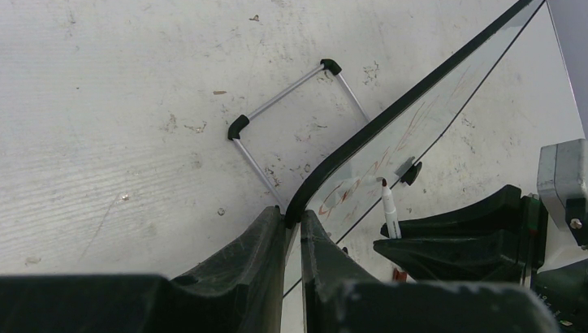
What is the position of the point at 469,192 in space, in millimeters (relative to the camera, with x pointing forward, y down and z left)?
(477, 37, -242)

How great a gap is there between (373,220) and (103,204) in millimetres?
263

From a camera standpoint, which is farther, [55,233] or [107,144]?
[107,144]

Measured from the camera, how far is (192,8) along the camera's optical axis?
1.086ft

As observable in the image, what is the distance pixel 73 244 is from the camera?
0.255m

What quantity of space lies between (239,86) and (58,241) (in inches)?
7.68

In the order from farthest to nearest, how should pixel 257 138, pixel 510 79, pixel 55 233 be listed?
pixel 510 79 > pixel 257 138 > pixel 55 233

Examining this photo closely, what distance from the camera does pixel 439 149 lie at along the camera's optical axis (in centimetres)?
46.2

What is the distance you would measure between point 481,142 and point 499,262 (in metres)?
0.331

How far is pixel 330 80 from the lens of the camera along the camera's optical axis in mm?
394

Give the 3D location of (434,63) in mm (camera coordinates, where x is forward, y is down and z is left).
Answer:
(487, -143, -197)

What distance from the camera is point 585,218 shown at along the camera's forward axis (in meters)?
0.182

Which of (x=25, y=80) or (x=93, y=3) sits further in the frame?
(x=93, y=3)

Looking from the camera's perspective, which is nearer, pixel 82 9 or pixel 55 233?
pixel 55 233

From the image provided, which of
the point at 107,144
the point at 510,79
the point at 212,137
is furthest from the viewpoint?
the point at 510,79

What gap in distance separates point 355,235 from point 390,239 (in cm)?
6.7

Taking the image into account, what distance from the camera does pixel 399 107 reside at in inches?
5.81

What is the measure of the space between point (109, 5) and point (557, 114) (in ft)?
2.389

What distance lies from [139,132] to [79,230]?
8.6cm

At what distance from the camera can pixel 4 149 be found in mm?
246

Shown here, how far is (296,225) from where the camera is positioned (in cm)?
13.9

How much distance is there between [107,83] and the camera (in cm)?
28.5

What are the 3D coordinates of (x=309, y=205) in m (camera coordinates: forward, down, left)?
(0.138, 0.015, -0.006)
